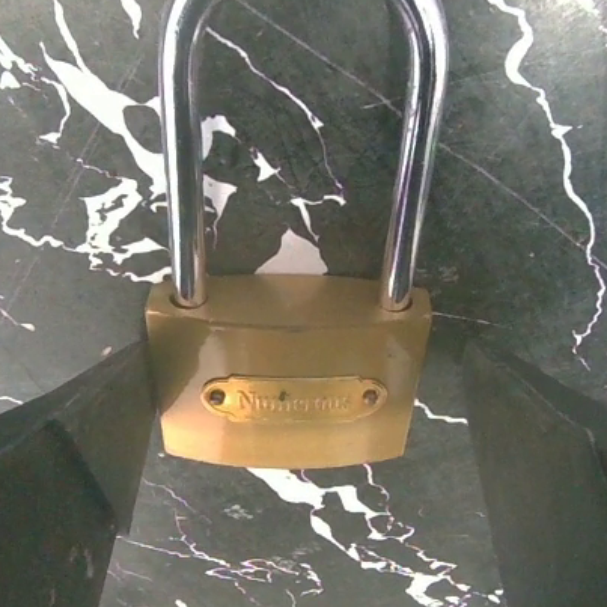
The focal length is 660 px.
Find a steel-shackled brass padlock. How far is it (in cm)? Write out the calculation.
Position in the image: (283, 350)
Edge pixels: (168, 182), (425, 196)
Apparent size = sqrt((425 - 168)^2 + (196 - 182)^2) = 257 px
Physical size: about 4.7 cm
Depth = focal length * physical size / apparent size = 660 * 4.7 / 257 = 12.1 cm
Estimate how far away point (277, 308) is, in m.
0.129
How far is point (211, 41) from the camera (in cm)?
10.9
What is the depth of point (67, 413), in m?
0.098
